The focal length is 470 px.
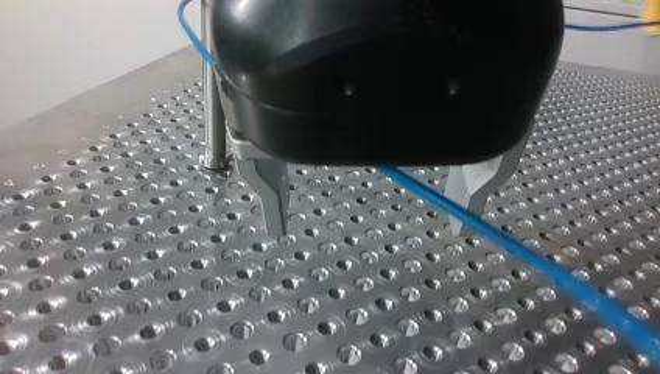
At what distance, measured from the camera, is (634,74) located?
0.641 metres

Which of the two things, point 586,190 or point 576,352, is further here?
point 586,190

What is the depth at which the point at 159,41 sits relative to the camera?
123.0 centimetres

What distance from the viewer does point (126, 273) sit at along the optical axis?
0.192 meters

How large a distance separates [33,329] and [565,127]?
0.413 m

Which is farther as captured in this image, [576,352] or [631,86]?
[631,86]

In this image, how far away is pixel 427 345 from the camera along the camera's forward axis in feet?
0.585

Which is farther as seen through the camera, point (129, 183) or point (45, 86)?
point (45, 86)

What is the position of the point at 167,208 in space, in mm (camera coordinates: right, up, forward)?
(-84, -3, 236)

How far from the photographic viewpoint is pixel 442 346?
0.178m

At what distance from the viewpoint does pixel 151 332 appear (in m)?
0.168

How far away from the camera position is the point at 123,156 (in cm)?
28.1

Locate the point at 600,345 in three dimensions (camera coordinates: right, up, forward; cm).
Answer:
(10.5, -5.7, 18.9)

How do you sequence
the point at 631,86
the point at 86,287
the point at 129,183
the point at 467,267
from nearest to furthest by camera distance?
the point at 86,287 → the point at 467,267 → the point at 129,183 → the point at 631,86

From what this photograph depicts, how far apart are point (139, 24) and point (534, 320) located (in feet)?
4.192

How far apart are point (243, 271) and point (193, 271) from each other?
0.067 ft

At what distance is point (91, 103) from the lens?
0.337 metres

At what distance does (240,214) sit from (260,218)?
11 mm

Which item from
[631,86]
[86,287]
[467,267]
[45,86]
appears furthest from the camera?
[45,86]

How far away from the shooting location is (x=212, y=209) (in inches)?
9.43

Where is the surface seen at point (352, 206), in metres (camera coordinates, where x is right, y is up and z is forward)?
(0.009, -0.003, 0.259)

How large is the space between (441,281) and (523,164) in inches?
6.44

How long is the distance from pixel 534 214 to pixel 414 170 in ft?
0.251
